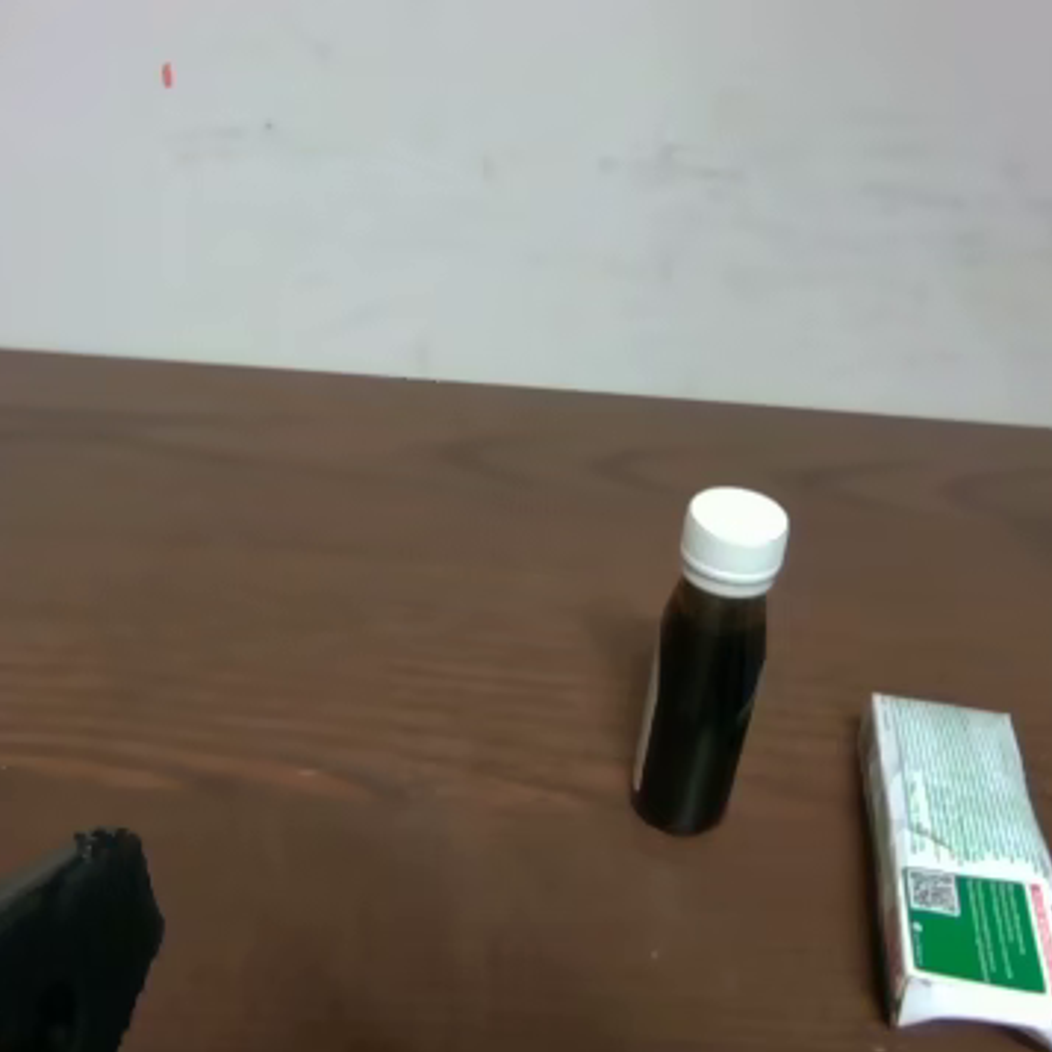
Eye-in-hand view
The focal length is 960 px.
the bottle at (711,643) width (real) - 31 millimetres
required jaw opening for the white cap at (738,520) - 27 millimetres
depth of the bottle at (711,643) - 281 millimetres
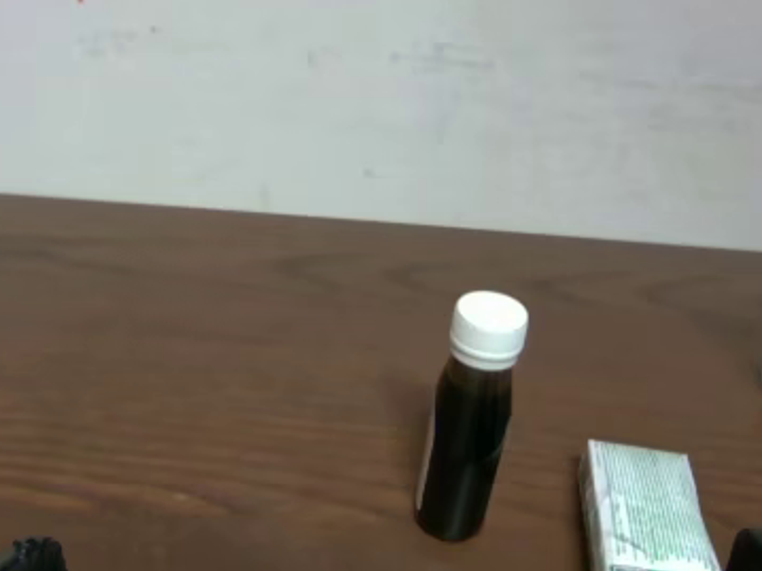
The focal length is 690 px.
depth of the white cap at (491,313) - 271 millimetres
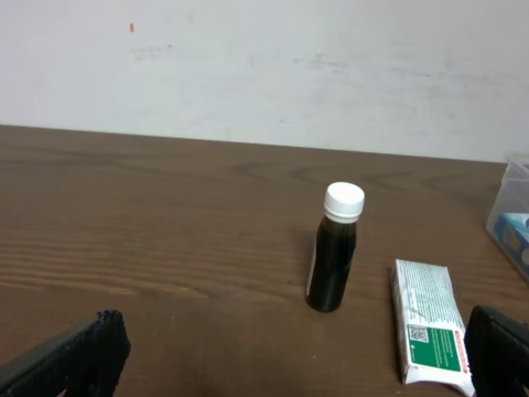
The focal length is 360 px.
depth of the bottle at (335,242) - 281 millimetres
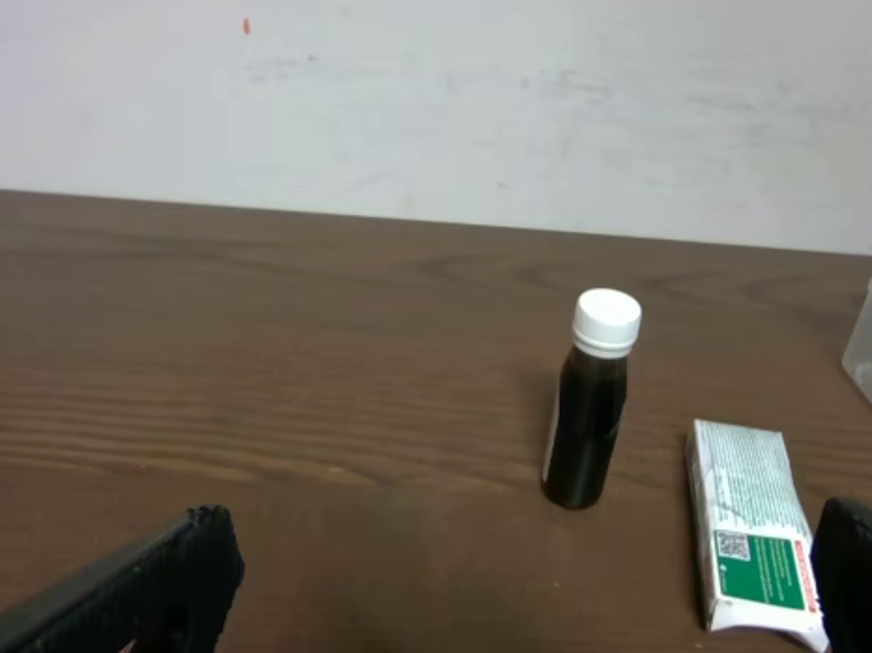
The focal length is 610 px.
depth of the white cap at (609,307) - 272 millimetres
